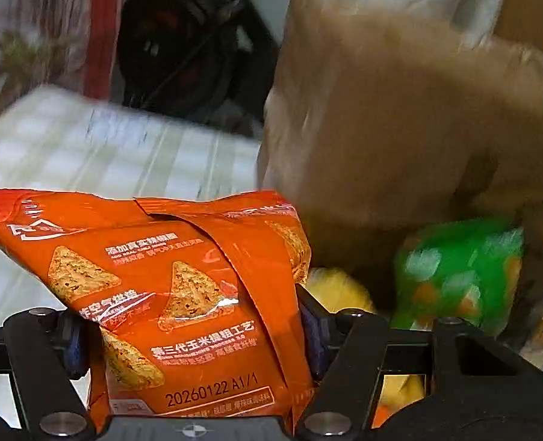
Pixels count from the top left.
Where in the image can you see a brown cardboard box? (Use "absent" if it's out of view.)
(415, 127)
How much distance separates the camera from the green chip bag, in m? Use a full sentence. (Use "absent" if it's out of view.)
The camera depth at the green chip bag is 0.298 meters.
